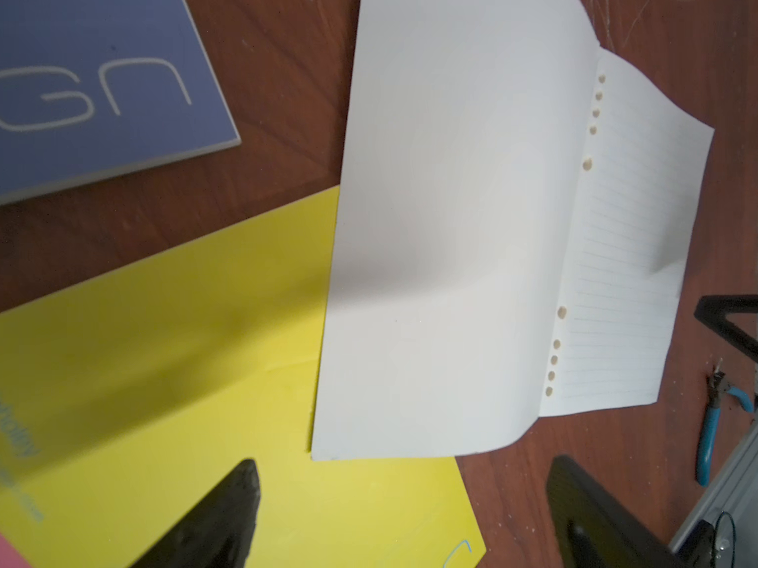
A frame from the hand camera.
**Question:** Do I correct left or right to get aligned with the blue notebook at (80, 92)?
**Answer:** Left.

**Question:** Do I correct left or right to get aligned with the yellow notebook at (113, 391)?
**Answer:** Left.

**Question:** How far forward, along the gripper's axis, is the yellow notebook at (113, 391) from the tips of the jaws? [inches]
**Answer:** 0.6 inches.

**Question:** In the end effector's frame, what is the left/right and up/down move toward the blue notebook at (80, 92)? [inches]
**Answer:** 3.6 inches to the left; 3.5 inches up.

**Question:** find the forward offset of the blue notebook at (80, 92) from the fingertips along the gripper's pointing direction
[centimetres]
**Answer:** 4.2 centimetres.

